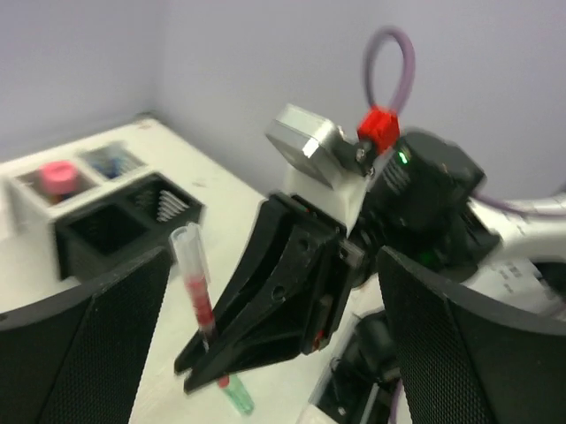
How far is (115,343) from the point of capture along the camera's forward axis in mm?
104

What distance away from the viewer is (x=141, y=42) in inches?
30.23

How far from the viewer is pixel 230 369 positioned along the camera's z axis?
0.23 meters

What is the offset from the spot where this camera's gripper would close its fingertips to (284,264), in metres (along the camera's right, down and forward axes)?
(0.006, 0.007, 0.072)

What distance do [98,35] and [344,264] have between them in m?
0.73

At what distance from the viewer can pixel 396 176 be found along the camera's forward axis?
0.821 ft

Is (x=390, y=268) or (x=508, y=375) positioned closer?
(x=508, y=375)

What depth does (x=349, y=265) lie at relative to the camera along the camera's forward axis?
220 mm

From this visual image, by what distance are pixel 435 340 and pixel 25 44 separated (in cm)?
76.7

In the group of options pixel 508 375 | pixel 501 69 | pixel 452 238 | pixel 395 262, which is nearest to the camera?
pixel 508 375

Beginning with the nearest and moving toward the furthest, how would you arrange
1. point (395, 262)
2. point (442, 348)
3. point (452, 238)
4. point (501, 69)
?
point (442, 348), point (395, 262), point (452, 238), point (501, 69)

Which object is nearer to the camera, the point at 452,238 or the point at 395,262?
the point at 395,262

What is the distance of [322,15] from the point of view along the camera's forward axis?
667 millimetres

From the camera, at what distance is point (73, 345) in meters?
0.08

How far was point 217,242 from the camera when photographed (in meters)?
0.70

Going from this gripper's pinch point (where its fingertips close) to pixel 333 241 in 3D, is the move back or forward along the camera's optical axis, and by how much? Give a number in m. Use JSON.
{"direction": "forward", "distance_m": 0.070}

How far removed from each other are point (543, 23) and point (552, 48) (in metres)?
0.04

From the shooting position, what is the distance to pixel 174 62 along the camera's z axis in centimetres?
88.6

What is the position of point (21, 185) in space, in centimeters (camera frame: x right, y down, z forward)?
(-39.4, -4.4, 50.3)

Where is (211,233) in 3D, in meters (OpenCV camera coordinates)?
(-0.158, 0.039, 0.712)

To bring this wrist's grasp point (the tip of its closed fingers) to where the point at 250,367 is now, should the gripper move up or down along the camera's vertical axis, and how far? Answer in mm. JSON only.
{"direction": "down", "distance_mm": 82}

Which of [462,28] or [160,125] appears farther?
[160,125]

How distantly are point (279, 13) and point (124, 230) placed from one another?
0.53 metres

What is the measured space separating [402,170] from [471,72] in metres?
0.45

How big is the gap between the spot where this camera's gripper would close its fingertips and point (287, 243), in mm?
74

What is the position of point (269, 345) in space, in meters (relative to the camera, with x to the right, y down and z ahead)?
(-0.014, 0.094, 0.245)

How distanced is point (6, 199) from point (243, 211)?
436 mm
